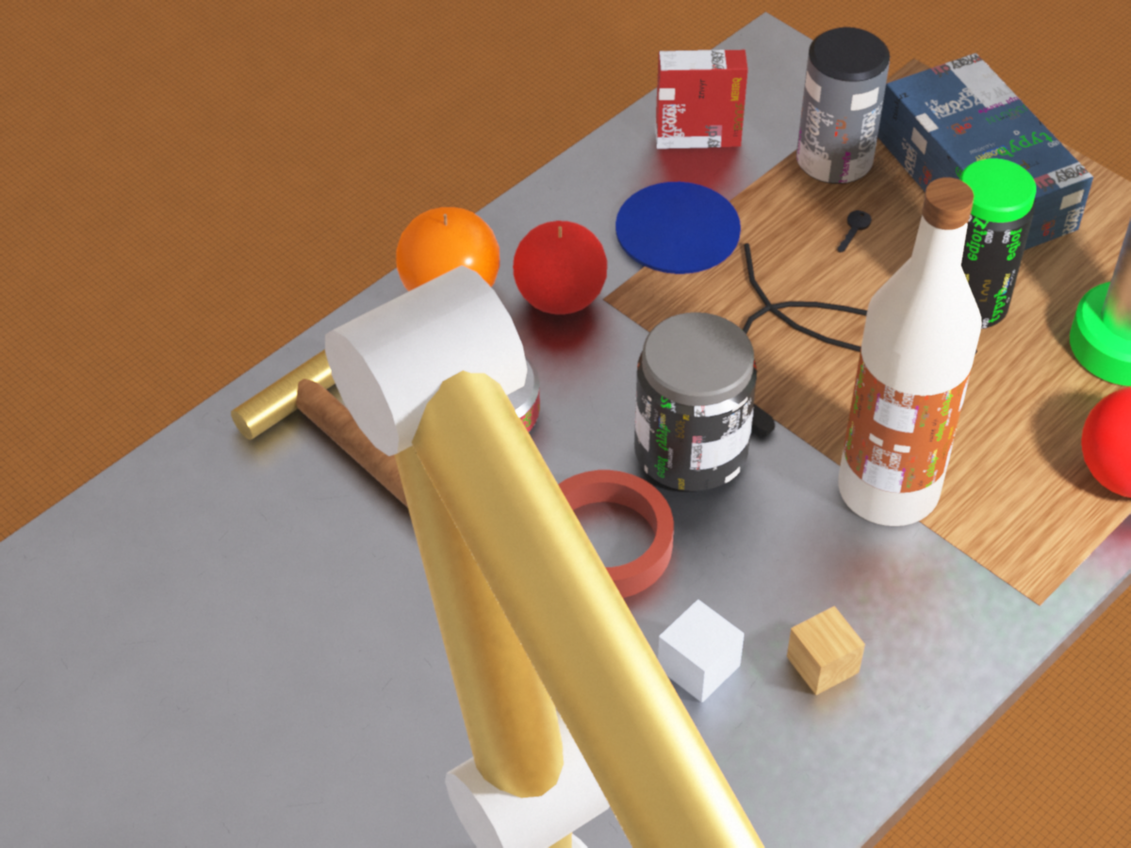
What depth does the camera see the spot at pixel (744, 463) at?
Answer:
about 1.45 m
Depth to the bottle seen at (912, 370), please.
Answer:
about 1.29 m
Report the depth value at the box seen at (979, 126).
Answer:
about 1.61 m
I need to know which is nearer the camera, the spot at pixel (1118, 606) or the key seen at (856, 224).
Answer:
the key seen at (856, 224)
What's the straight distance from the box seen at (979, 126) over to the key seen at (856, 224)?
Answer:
about 0.13 m
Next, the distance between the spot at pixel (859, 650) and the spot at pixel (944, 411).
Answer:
about 0.17 m
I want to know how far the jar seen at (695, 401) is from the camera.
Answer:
about 1.37 m
